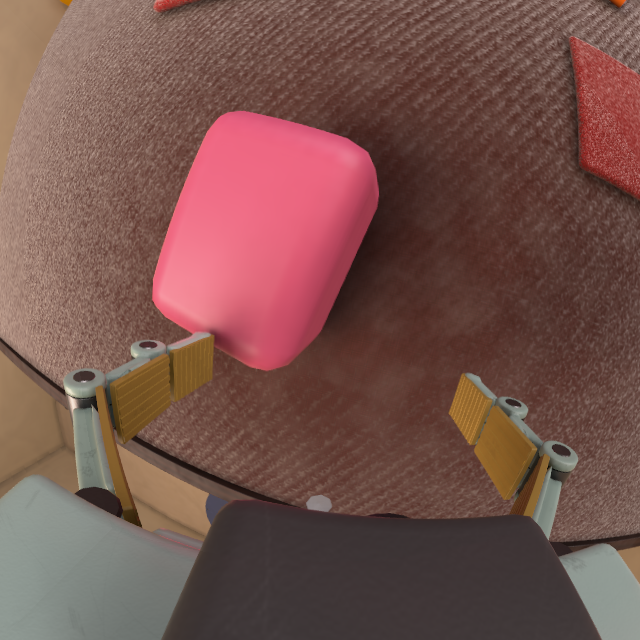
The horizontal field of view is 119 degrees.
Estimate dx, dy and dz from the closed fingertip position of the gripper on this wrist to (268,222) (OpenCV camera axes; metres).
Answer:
(-0.039, -0.095, -0.028)

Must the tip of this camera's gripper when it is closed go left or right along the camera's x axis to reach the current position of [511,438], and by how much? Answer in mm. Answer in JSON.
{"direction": "right", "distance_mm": 86}

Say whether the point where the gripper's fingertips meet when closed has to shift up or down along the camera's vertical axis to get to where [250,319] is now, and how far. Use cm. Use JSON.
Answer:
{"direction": "up", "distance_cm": 3.7}

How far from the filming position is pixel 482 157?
0.240 metres

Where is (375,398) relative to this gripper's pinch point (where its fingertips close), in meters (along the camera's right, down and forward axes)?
(0.048, 0.043, 0.101)

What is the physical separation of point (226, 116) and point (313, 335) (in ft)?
0.582

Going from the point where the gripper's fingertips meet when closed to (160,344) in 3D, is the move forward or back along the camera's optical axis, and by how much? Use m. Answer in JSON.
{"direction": "back", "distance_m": 0.044}

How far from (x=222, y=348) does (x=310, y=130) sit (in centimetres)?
15.6

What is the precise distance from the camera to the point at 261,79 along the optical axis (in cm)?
27.0

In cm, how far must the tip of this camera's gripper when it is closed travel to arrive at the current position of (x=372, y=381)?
11.1

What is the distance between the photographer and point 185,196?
7.31 inches

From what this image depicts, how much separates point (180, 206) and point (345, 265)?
129mm

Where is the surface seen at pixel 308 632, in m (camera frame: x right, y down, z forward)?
(-0.001, 0.018, 0.011)

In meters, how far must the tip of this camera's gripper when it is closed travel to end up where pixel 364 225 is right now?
0.115

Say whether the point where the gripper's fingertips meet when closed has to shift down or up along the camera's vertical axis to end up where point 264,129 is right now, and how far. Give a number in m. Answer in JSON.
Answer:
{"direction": "up", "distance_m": 0.157}

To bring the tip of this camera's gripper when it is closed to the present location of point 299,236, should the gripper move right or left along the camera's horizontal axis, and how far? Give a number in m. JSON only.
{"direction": "left", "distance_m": 0.020}

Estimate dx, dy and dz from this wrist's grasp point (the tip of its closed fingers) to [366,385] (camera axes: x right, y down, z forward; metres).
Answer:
(0.039, 0.029, 0.101)

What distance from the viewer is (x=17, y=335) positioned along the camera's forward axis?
46.6 cm

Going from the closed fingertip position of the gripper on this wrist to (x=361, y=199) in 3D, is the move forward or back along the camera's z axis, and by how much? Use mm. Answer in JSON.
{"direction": "back", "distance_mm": 25}

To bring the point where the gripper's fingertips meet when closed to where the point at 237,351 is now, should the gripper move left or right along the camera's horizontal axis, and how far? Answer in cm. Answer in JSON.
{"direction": "left", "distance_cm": 6.2}
